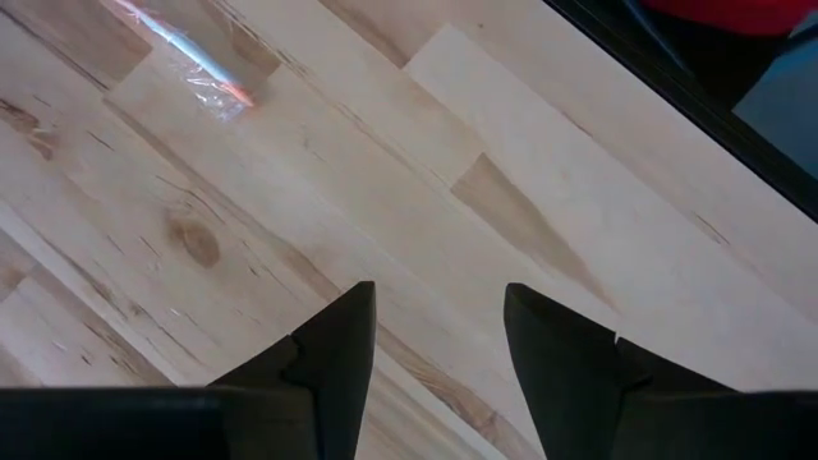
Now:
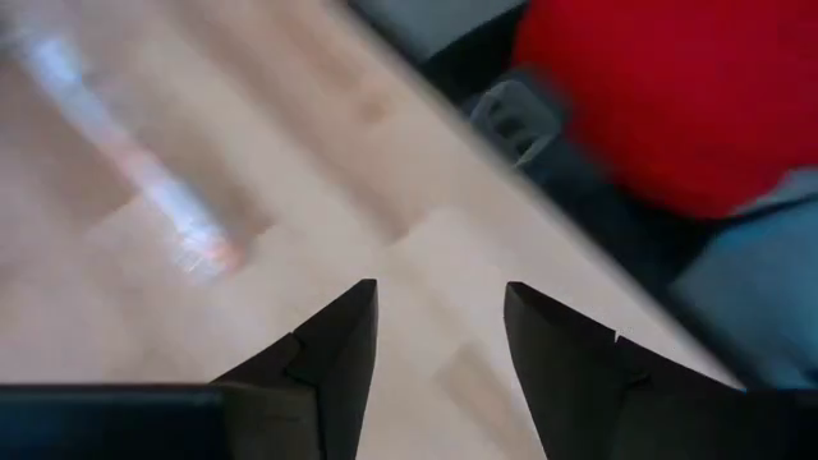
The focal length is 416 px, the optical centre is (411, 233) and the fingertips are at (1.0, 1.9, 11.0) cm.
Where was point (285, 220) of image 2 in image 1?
[290, 57]
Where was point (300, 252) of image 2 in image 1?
[311, 87]
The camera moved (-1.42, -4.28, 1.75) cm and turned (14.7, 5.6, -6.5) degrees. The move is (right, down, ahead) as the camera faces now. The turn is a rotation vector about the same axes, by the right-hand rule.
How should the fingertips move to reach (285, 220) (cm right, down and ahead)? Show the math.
In image 1: (290, 57)
Lens distortion: small
With the camera's turn undone = (290, 57) rotated by (-14.7, -5.6, 6.5) degrees = (270, 155)
Parallax in y = 155 - 220 = -65 px
Pixels from centre = 155 - 233 = -78 px
Depth = (focal length * move down - pixels from centre * move ahead) / parallax = (416 * (-4.28) - (-78) * 1.75) / (-65) = (-1780.48 - (-136.5)) / (-65) = -1643.98 / (-65) = 25.3 cm
Right of the camera = (x - centre x) * depth / focal length = (285 - 411) * 25.3 / 416 = -7.7 cm
Down from the camera = (y - centre y) * depth / focal length = (220 - 233) * 25.3 / 416 = -0.8 cm
Offset = (right, down, depth) - fingertips = (-7.7, -0.8, 25.3) - (1.0, 1.9, 11.0) = (-8.7, -2.7, 14.3) cm
Would the fingertips close on that exact spot? no
